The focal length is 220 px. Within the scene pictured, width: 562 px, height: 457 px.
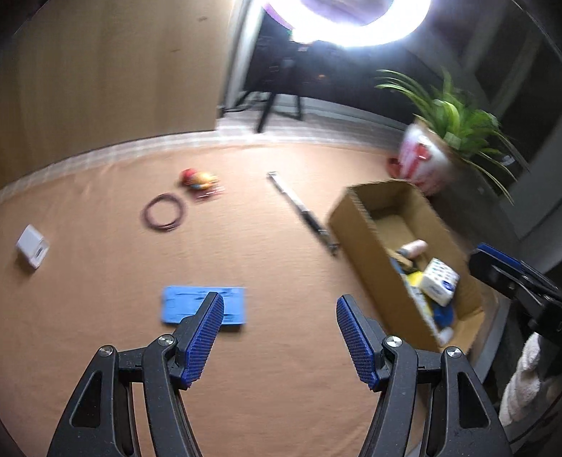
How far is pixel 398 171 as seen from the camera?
1.564 ft

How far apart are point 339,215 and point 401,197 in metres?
0.171

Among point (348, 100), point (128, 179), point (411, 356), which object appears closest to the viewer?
point (411, 356)

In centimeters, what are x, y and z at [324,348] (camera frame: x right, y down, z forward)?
(4.7, 12.9, 21.2)

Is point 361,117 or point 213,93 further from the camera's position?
point 361,117

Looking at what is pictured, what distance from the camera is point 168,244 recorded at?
231mm

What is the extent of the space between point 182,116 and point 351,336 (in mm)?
410

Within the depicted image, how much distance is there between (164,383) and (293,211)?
0.280 m

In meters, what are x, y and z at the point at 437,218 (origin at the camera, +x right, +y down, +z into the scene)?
(0.277, -0.020, 0.323)

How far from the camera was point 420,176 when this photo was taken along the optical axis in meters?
0.415

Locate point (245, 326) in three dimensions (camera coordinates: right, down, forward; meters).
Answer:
(-0.036, 0.098, 0.205)

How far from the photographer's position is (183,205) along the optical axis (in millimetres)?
265

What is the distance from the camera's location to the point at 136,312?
17.7 centimetres

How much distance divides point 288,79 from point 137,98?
11.35 inches

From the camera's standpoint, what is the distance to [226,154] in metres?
0.348

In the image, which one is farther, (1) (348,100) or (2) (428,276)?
(1) (348,100)

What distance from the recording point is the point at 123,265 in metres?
0.197

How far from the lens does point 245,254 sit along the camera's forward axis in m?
0.253

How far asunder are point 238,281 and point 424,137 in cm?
44.9

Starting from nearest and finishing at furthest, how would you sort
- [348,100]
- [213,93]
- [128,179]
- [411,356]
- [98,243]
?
[411,356]
[98,243]
[128,179]
[213,93]
[348,100]

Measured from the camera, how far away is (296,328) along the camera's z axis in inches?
8.59

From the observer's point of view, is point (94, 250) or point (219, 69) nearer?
point (94, 250)

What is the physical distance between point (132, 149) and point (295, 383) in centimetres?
41.4
